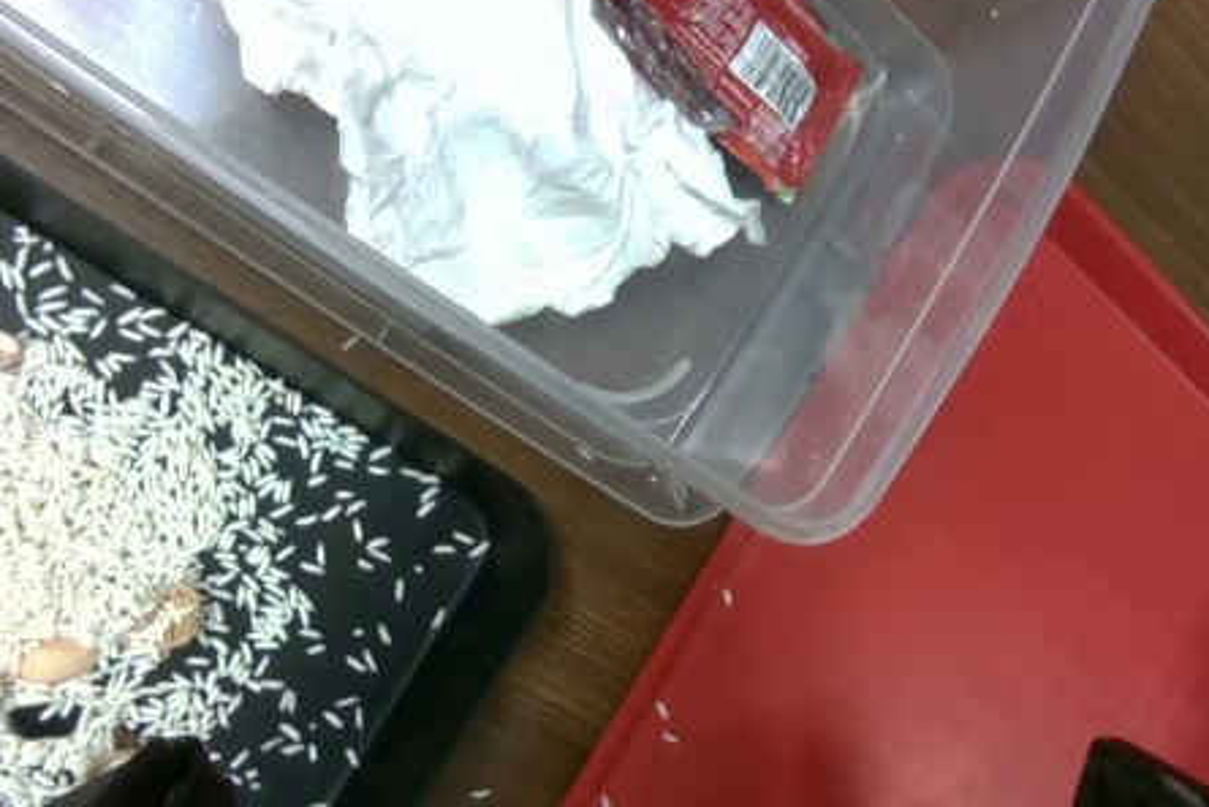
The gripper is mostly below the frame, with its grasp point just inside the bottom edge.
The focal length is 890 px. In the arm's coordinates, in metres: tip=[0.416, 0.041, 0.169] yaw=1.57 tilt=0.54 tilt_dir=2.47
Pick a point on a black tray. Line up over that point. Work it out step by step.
Black tray: at (463, 615)
Spot straight below the gripper: (440, 560)
Offset right in the picture ≈ 0.006 m
Offset up in the picture ≈ -0.017 m
Picture right, in the arm's axes = (cos(yaw), sin(yaw)) = (cos(1.57), sin(1.57)) = (0.001, 1.000)
Picture up, in the arm's axes = (-sin(yaw), cos(yaw)) = (-1.000, 0.001)
Move = offset right · picture right + offset up · picture up = 0.006 · (0.001, 1.000) + (-0.017) · (-1.000, 0.001) = (0.017, 0.006) m
New position = tip + move = (0.416, 0.041) + (0.017, 0.006) = (0.433, 0.047) m
Length of the move = √(0.017² + 0.006²) = 0.018 m
Lined up before moving (within 0.02 m)? 0.018 < 0.02, so yes
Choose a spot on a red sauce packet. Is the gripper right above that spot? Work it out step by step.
Red sauce packet: at (745, 25)
Spot straight below the gripper: (440, 560)
Offset right in the picture ≈ 0.086 m
Offset up in the picture ≈ 0.161 m
Picture right, in the arm's axes = (cos(yaw), sin(yaw)) = (cos(1.57), sin(1.57)) = (0.001, 1.000)
Picture up, in the arm's axes = (-sin(yaw), cos(yaw)) = (-1.000, 0.001)
Move = offset right · picture right + offset up · picture up = 0.086 · (0.001, 1.000) + 0.161 · (-1.000, 0.001) = (-0.161, 0.086) m
New position = tip + move = (0.416, 0.041) + (-0.161, 0.086) = (0.255, 0.127) m
Length of the move = √((-0.161)² + 0.086²) = 0.183 m
Lined up (within 0.02 m)? 0.183 ≥ 0.02, so no
